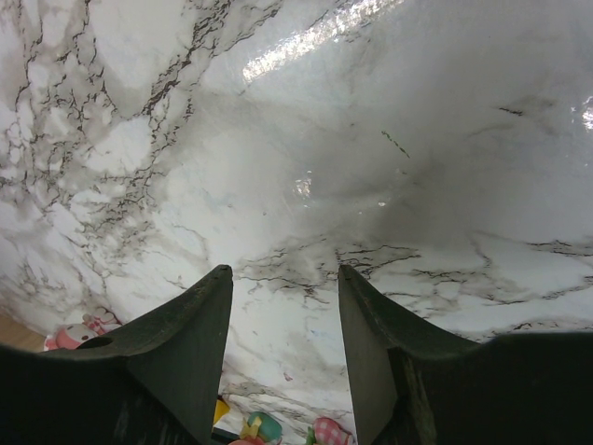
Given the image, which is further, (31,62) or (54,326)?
(54,326)

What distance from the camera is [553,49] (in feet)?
0.32

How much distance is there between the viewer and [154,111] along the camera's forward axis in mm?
181

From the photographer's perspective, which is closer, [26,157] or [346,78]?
[346,78]

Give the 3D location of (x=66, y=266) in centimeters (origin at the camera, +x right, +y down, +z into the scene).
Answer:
(-21.5, 4.1, 34.1)

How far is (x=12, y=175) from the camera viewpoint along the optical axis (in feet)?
0.96

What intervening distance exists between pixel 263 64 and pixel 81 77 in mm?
115

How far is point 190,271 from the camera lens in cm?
24.3

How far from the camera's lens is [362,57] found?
0.12 metres

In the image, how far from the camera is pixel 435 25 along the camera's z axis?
107mm

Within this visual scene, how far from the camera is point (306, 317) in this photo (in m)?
0.21

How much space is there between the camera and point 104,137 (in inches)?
8.29

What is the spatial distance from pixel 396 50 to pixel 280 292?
0.458 ft

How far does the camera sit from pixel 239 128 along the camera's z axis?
0.16 m

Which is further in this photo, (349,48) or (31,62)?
(31,62)

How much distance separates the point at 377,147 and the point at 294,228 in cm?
6.0

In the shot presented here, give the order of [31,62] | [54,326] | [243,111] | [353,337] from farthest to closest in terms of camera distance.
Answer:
[54,326] > [31,62] > [243,111] > [353,337]

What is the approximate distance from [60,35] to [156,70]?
63mm

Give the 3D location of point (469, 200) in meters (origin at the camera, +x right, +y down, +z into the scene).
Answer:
(0.062, -0.008, 0.130)

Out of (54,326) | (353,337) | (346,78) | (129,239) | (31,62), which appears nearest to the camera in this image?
(353,337)

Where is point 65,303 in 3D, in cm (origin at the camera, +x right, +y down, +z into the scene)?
(-25.5, 9.0, 40.1)

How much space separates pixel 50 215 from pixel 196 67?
0.727 feet

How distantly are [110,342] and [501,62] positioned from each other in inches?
4.88
